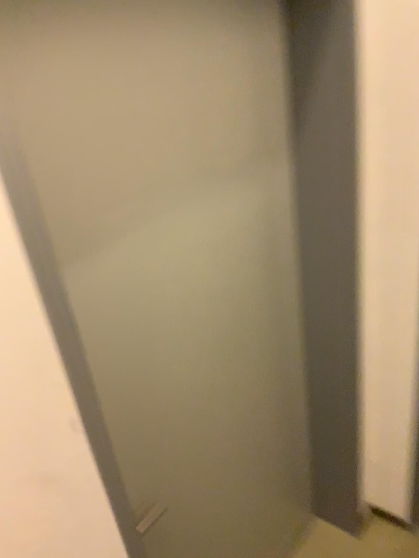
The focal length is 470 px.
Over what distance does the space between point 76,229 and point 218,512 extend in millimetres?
980

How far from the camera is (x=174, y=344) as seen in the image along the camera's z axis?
109cm

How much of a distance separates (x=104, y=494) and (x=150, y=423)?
1.24ft

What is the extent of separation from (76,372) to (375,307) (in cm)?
114

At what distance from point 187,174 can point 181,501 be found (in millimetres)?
857

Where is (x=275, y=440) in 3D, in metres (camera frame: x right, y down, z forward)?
(0.22, 0.55, 1.55)

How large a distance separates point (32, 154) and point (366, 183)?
37.4 inches

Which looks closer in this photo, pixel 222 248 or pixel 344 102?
pixel 222 248

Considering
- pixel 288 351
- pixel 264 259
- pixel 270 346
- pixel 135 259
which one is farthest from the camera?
pixel 288 351

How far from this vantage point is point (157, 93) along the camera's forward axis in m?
0.94

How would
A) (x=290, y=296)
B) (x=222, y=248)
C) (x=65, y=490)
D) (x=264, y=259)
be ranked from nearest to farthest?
(x=65, y=490), (x=222, y=248), (x=264, y=259), (x=290, y=296)

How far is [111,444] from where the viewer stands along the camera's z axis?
41.4 inches

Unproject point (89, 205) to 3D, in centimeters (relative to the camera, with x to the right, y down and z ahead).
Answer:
(-23, -13, 89)

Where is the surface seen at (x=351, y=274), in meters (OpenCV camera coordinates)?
(0.47, 0.01, 1.55)

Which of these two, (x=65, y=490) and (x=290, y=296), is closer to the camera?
(x=65, y=490)

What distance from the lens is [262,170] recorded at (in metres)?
1.18

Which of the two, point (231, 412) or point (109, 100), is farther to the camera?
point (231, 412)

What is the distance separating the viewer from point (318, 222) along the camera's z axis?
143cm

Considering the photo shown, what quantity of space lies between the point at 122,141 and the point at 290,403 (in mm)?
1239

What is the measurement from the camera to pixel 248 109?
1.12m

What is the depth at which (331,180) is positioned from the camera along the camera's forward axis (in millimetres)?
1396

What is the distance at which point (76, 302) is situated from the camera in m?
0.94

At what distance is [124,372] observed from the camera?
1.02 metres
